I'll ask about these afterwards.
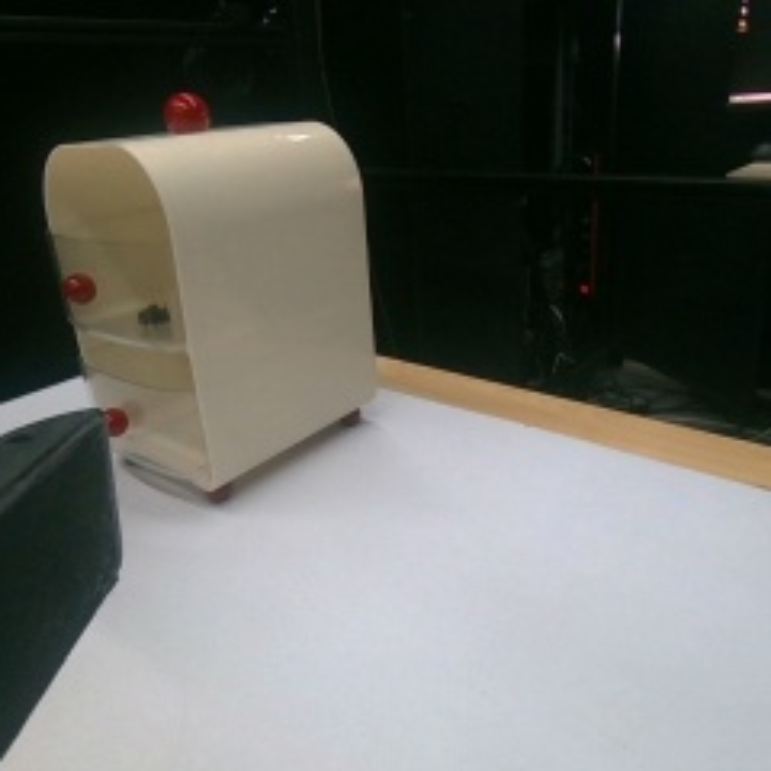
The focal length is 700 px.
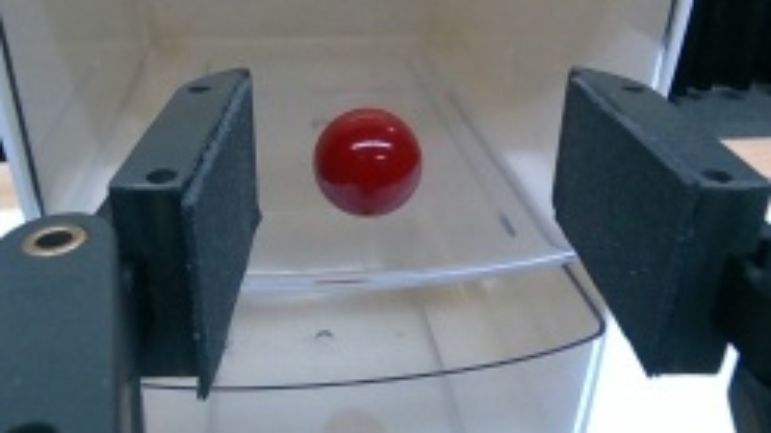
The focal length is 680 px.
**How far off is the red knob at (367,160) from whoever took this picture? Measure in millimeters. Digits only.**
104

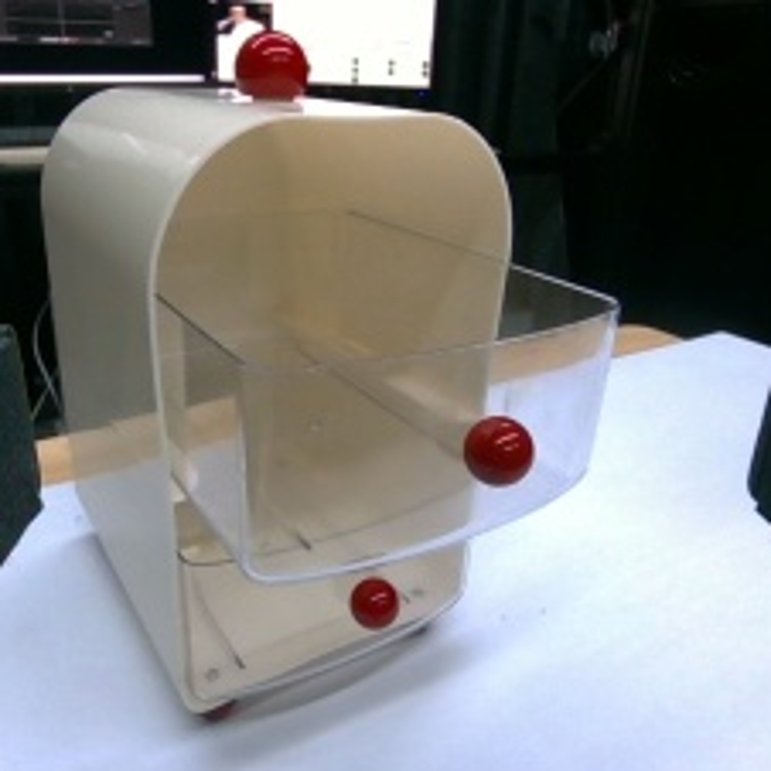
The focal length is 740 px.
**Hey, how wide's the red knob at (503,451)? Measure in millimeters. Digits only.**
16

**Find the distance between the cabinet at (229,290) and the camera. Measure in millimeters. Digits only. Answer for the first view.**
390

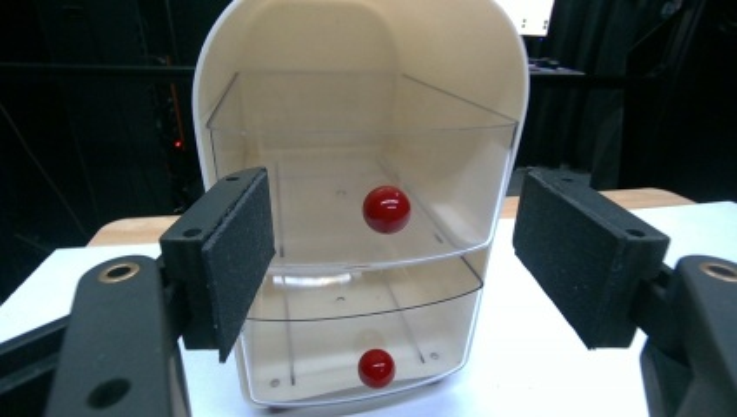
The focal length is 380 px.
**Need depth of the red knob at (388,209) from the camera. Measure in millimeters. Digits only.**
131

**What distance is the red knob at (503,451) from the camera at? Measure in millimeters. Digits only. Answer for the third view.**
178

